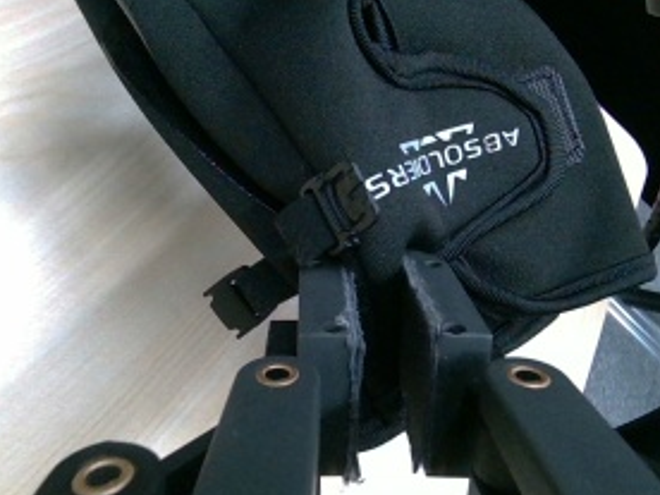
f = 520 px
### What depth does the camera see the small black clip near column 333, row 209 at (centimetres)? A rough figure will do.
Estimated at 9 cm.

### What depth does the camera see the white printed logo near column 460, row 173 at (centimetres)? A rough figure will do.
Estimated at 11 cm.

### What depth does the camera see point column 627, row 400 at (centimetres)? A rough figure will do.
Estimated at 119 cm.

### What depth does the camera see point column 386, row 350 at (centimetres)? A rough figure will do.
Estimated at 10 cm.

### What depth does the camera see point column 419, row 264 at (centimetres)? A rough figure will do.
Estimated at 10 cm.

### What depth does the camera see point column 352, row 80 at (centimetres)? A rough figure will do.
Estimated at 10 cm.

